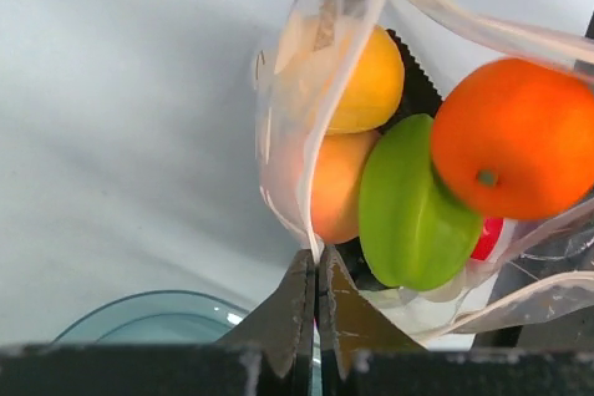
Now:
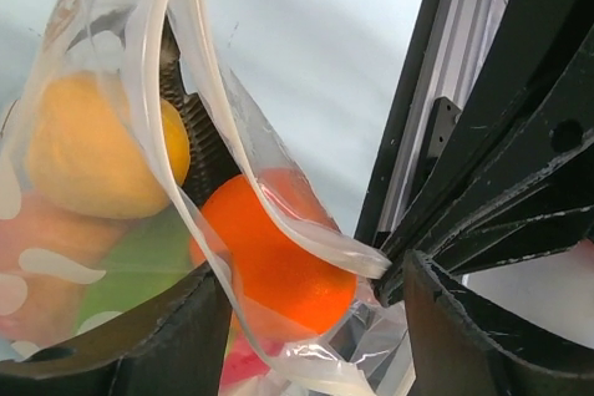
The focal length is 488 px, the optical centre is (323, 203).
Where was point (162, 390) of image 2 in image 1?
on the gripper
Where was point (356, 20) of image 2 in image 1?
[529, 8]
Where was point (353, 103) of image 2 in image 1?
hidden
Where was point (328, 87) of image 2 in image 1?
hidden
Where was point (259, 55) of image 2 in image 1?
[432, 42]
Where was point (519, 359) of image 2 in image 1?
on the gripper
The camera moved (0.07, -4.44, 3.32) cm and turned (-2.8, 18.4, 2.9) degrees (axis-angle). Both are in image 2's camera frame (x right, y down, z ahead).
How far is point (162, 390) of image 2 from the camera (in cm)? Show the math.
Match in image 1: it moves with the camera, so can't triangulate
Estimated depth: about 8.2 cm
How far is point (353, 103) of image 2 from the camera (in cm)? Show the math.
Match in image 1: hidden, so can't triangulate
Estimated depth: about 45.5 cm
